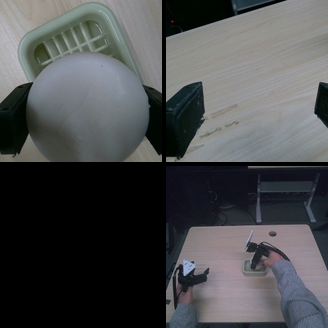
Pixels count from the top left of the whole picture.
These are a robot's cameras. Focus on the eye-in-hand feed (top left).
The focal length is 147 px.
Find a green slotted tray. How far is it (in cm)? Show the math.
Location: (27, 47)
Edge pixels: (21, 41), (126, 43)
Apparent span = sqrt((126 - 21)^2 + (43 - 41)^2) = 105 px
Real span ≈ 8.1 cm
Distance from the camera = focal length * real span / apparent span = 147 * 8.1 / 105 = 11.3 cm
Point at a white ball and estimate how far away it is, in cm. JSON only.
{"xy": [88, 108], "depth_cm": 6.8}
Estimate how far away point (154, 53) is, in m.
0.14
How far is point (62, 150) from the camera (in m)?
0.07
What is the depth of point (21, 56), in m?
0.12
